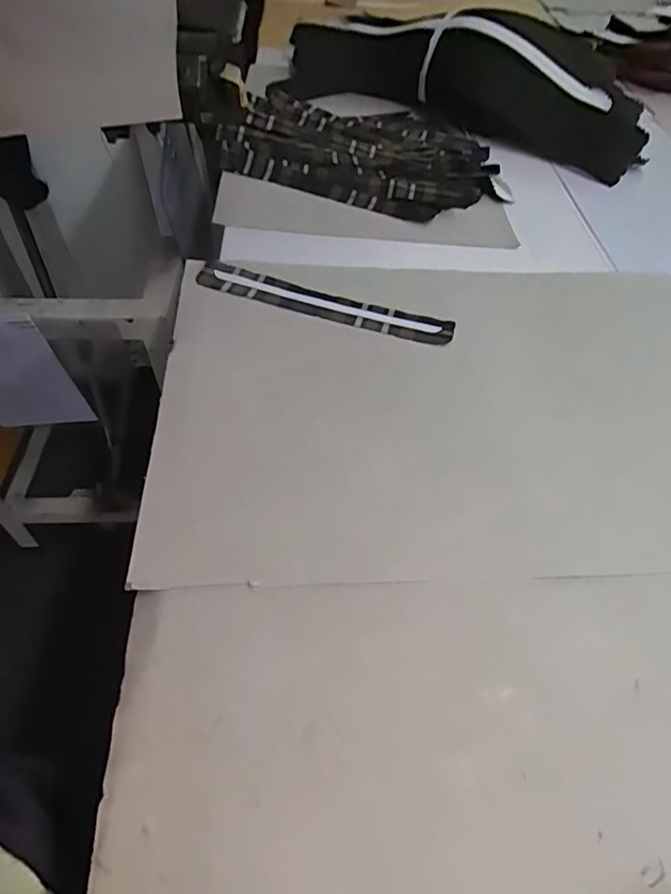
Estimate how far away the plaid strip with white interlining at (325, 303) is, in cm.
52.4
